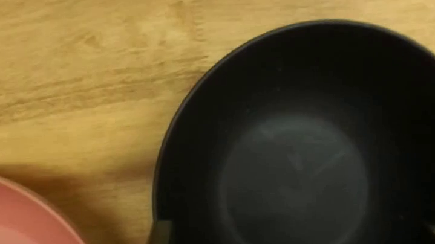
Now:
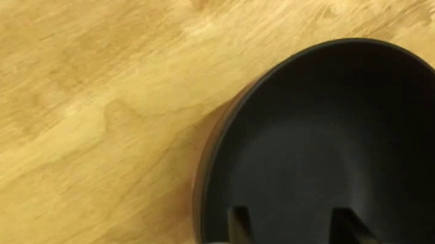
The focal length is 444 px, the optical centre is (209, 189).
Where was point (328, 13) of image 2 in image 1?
[91, 40]
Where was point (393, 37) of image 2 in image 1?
[155, 97]
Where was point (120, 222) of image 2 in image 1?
out of view
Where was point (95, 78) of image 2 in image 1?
out of view
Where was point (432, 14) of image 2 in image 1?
hidden
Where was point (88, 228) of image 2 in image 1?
out of view
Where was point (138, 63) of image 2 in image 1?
out of view
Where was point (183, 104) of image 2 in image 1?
out of view
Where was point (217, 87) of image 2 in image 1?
out of view
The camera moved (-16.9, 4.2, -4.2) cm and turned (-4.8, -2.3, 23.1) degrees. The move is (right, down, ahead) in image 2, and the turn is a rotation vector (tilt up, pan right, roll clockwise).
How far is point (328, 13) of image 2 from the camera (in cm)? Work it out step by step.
Same point in image 1: (91, 40)
Lens distortion: small
Corrected for the turn = (91, 40) rotated by (4.8, 2.3, -23.1) degrees = (50, 57)
Parallax in x = 50 - 328 = -278 px
Pixels from centre = 50 - 209 = -159 px
Depth = (focal length · move right - pixels from centre · move ahead) / parallax = (444 · (-16.9) - (-159) · (-4.2)) / (-278) = (-7503.6 - 667.8) / (-278) = -8171.4 / (-278) = 29.4 cm
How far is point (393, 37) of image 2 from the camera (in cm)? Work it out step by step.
Same point in image 1: (155, 97)
Lens distortion: small
Corrected for the turn = (155, 97) rotated by (4.8, 2.3, -23.1) degrees = (132, 85)
Parallax in x = 132 - 393 = -261 px
Pixels from centre = 132 - 209 = -77 px
Depth = (focal length · move right - pixels from centre · move ahead) / parallax = (444 · (-16.9) - (-77) · (-4.2)) / (-261) = (-7503.6 - 323.4) / (-261) = -7827 / (-261) = 30.0 cm
